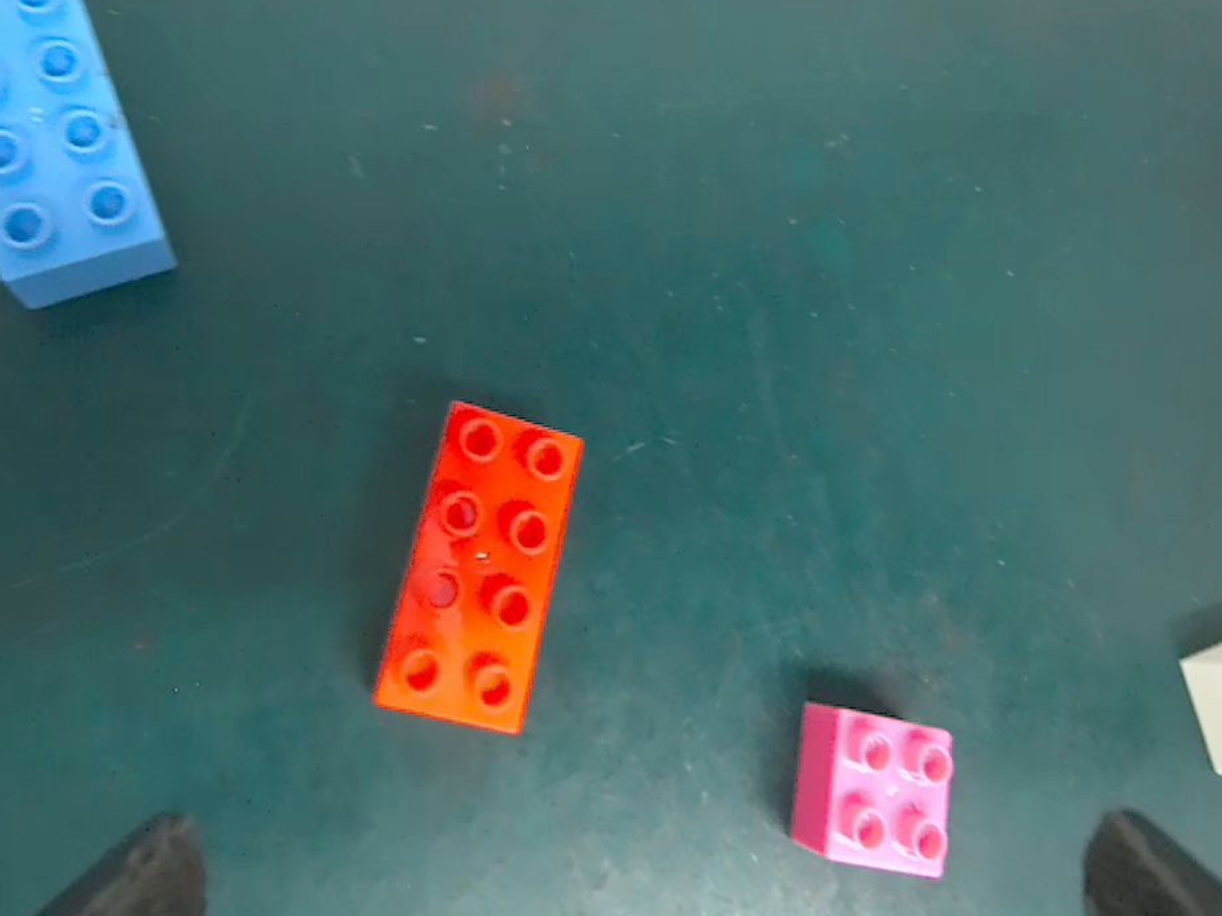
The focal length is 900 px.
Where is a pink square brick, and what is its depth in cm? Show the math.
Position in the image: (880, 766)
Endpoints: (798, 779), (948, 803)
Size in the image = √((948 − 798)² + (803 − 779)²) = 152 px
Actual size ≈ 3.6 cm
Distance = focal length × actual size ÷ size in the image = 900 × 3.6 ÷ 152 = 21.3 cm
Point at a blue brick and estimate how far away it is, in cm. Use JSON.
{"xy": [47, 156], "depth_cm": 18.9}
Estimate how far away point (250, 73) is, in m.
0.22
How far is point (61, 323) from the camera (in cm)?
19.7
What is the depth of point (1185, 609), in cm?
27.6
